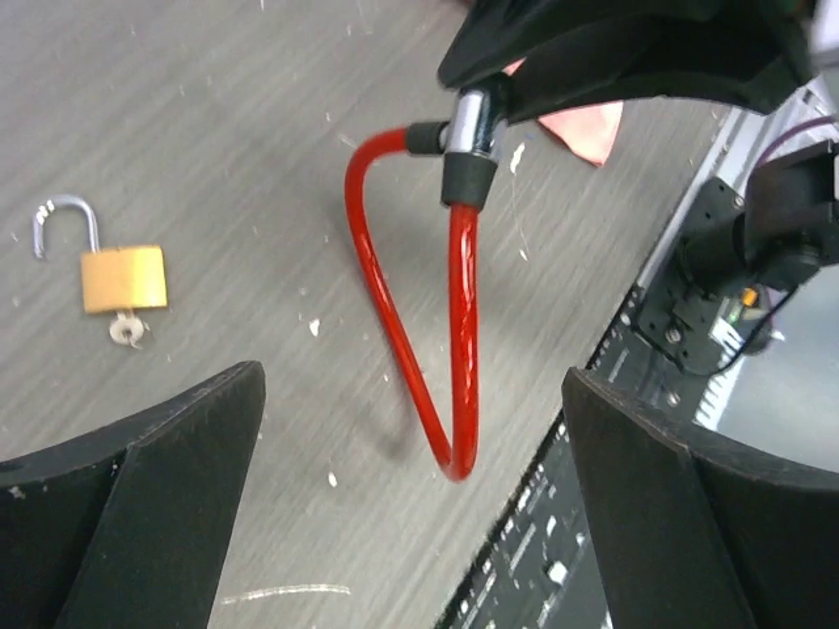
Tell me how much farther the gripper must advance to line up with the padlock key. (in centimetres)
~11.8 centimeters

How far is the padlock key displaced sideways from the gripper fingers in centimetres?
left: 18.6 centimeters

